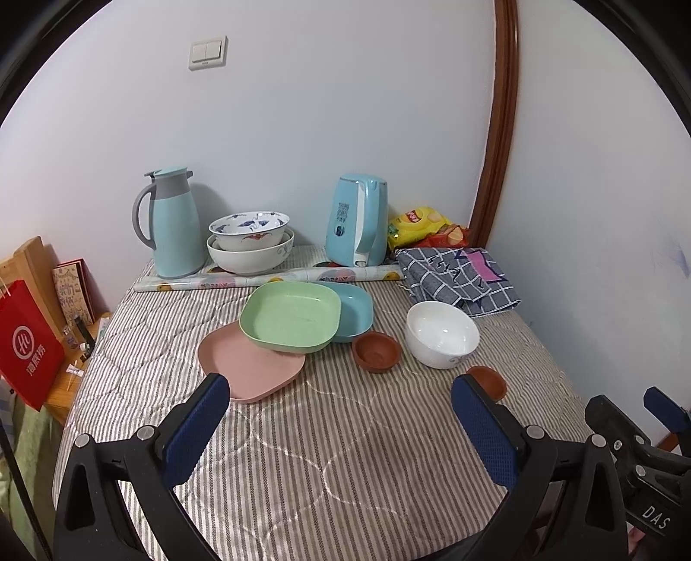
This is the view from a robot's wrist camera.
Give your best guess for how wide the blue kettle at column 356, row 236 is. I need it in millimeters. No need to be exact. 130
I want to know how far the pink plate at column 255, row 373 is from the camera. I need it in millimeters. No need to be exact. 351
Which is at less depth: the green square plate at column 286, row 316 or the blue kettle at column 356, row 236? green square plate
